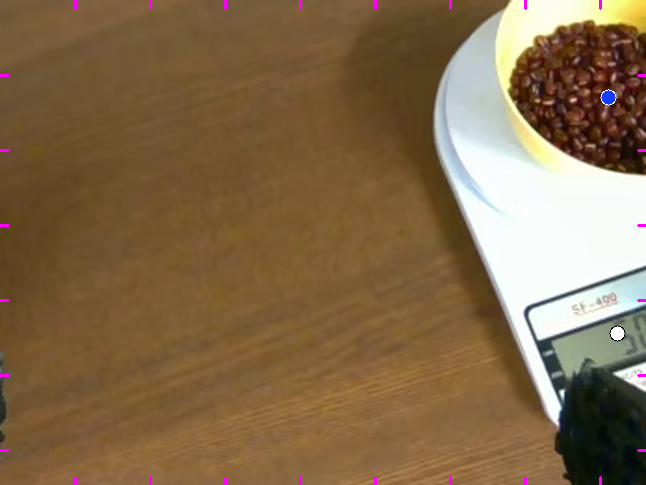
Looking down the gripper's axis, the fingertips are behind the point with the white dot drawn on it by 15.8 cm.
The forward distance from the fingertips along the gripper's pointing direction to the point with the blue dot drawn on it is 21.6 cm.
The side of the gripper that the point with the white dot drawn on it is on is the right.
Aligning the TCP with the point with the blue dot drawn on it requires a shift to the right.
